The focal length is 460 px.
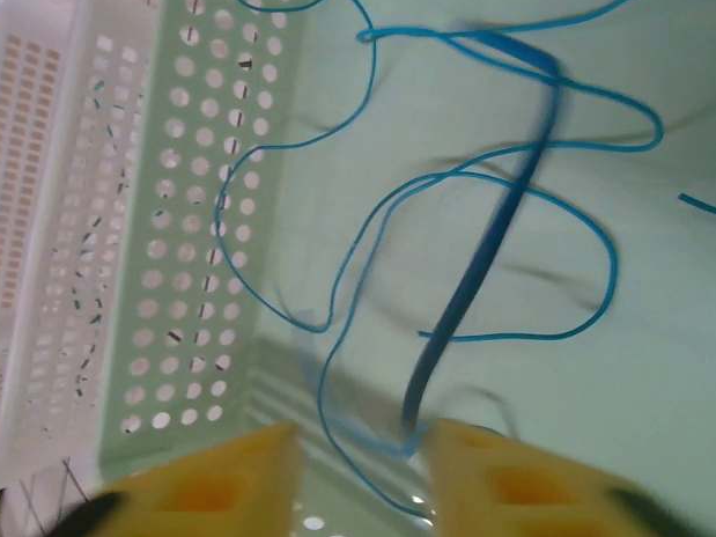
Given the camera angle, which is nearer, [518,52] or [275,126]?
[518,52]

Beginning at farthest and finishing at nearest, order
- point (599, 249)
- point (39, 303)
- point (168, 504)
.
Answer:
point (39, 303) → point (599, 249) → point (168, 504)

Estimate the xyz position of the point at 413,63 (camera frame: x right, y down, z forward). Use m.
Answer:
(0.025, -0.094, 0.209)

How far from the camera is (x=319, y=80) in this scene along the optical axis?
25.1 centimetres

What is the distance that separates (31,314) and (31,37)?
28.8 centimetres

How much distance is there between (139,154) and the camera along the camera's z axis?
0.689 ft

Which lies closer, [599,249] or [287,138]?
[599,249]

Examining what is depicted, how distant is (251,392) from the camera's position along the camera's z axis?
26.5 centimetres

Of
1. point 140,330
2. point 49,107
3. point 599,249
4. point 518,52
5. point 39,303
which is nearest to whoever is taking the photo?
point 599,249

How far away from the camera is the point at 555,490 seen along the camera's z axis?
65mm

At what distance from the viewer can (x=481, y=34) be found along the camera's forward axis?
188 mm

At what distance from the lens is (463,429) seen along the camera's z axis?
0.275ft

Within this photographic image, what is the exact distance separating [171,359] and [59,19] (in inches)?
13.32

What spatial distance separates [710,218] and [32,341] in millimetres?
309

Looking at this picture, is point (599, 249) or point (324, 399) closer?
point (599, 249)

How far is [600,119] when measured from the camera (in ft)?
0.507

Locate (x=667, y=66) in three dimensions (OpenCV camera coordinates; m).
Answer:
(0.097, -0.063, 0.143)

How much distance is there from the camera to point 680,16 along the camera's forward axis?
14.2cm

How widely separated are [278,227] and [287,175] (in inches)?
1.18

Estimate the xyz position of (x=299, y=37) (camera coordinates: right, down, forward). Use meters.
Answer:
(-0.033, -0.129, 0.256)

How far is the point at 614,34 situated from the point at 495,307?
0.101m

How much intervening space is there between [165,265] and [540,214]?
172 mm

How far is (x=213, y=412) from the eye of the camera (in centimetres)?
25.4
